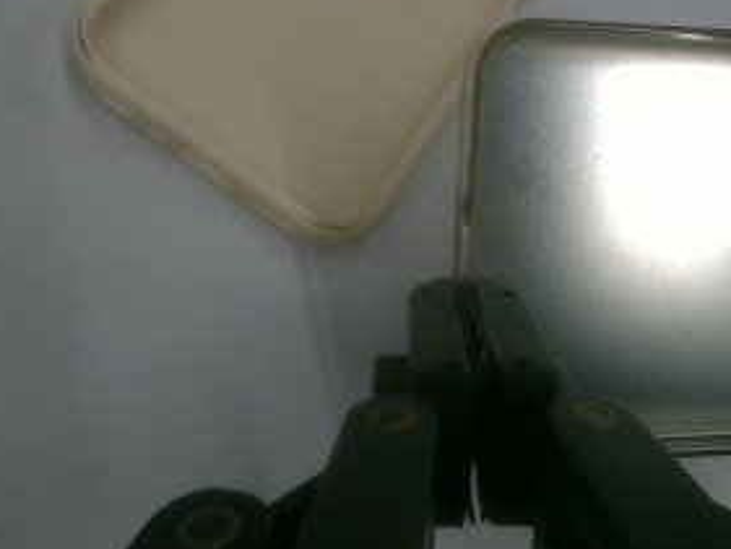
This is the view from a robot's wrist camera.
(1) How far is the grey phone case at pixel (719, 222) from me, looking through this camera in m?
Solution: 0.096 metres.
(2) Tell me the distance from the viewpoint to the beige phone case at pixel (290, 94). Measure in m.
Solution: 0.154 metres.
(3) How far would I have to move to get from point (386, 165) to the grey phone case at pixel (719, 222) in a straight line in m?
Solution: 0.087 metres.
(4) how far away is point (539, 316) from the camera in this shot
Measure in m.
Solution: 0.099 metres.
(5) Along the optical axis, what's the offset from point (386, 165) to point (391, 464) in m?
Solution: -0.099 metres.
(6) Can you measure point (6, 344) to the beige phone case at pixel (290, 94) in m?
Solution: 0.089 metres.
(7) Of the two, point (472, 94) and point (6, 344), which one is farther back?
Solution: Point (6, 344).
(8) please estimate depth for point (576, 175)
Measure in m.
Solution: 0.094 metres.
